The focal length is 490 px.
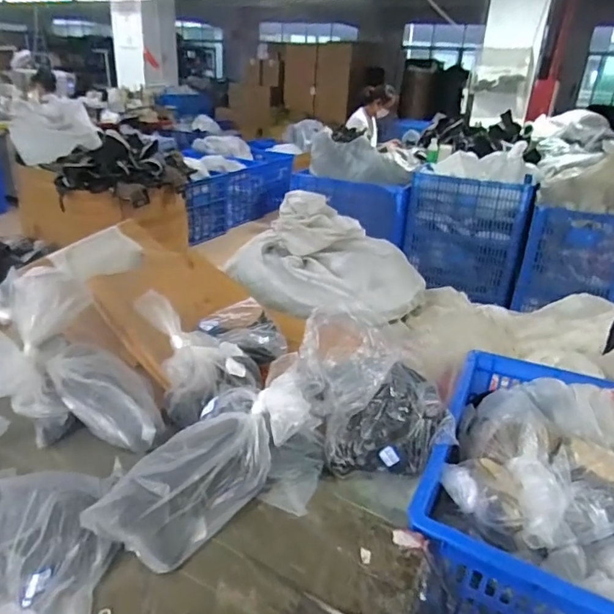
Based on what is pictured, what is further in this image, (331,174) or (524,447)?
(331,174)

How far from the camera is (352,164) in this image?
8.350 ft

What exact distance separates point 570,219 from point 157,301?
1980 millimetres

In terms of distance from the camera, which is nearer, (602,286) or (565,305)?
(565,305)

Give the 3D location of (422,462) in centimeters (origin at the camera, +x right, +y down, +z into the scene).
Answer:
(17.3, 23.3, 73.9)

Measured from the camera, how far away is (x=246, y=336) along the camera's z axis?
2.839 feet

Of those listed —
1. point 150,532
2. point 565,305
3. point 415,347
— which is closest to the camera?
point 150,532

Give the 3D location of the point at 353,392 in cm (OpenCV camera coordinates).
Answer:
(6.8, 12.4, 71.1)

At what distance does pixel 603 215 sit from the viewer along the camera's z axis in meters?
2.07

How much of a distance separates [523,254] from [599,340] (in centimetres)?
79.4

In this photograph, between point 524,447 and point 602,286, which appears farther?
point 602,286

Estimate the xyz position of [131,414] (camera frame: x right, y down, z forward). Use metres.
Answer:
(-0.239, 0.147, 0.667)

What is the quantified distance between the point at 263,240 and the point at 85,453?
32.11 inches

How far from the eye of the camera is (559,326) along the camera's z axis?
63.07 inches

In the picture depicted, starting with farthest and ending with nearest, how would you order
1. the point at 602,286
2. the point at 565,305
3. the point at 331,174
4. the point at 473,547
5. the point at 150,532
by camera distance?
the point at 331,174, the point at 602,286, the point at 565,305, the point at 473,547, the point at 150,532

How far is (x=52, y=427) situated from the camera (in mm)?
708

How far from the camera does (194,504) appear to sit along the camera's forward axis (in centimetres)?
60.0

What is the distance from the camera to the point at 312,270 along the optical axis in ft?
4.20

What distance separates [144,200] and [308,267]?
1.82 meters

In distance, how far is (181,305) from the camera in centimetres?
100.8

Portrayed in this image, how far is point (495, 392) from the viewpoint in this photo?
0.91 meters

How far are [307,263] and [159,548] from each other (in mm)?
871

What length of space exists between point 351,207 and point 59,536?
7.730ft
